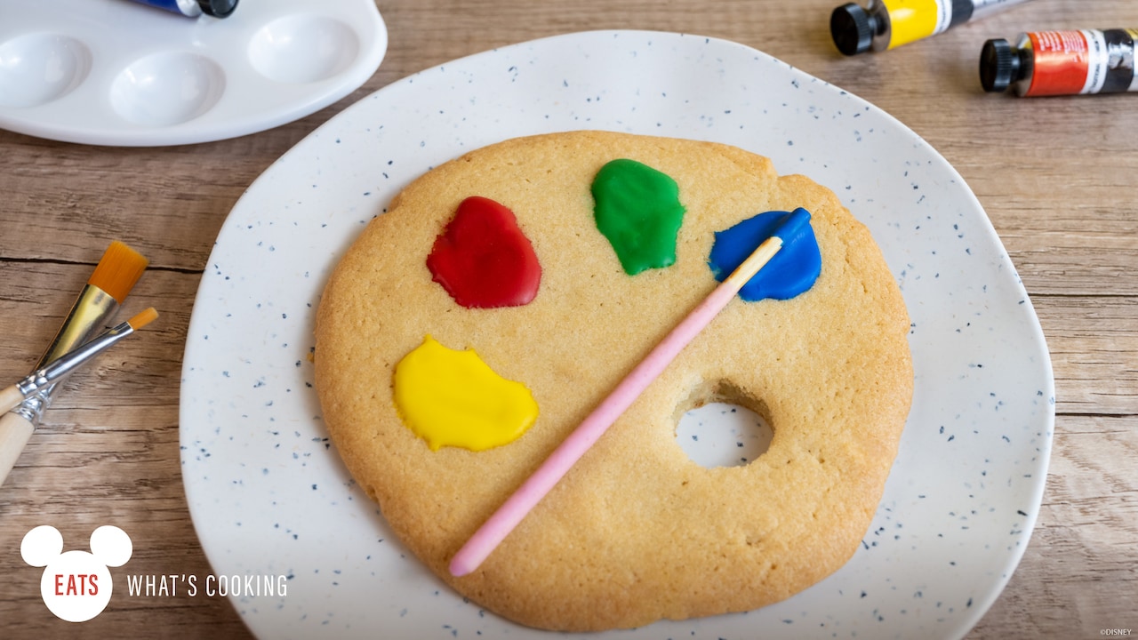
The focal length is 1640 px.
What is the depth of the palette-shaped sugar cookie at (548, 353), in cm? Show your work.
Opposite edges: (314, 380), (912, 380)
True span ~ 16.4 cm
Span in pixels = 912 - 314 = 598 px
Distance from the camera = focal length * true span / span in pixels = 1640 * 16.4 / 598 = 45.0 cm
